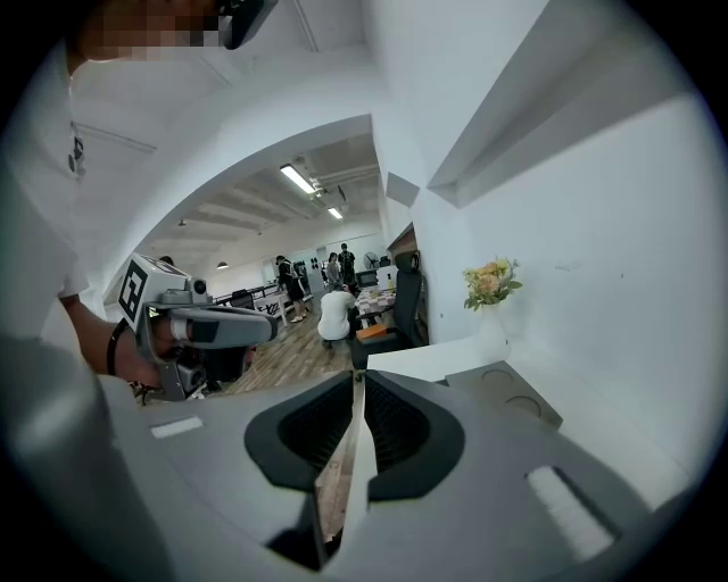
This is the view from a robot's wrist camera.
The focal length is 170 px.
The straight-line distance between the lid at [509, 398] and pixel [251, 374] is 2.65 m.
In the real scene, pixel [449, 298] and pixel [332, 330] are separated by 1.62 m, point to point.
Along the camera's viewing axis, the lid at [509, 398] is 0.27 m out.
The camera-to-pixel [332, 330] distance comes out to 2.17 m.
